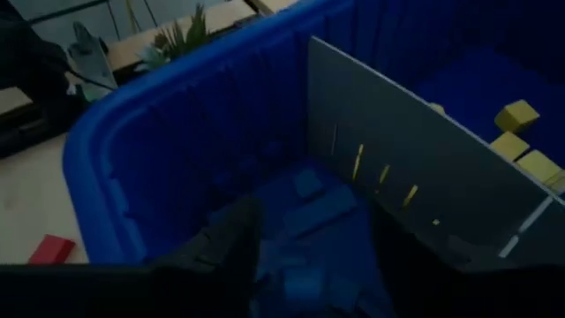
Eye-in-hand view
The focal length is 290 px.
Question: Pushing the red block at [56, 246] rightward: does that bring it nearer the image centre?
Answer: yes

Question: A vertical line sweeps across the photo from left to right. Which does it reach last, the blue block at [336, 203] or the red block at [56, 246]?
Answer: the blue block

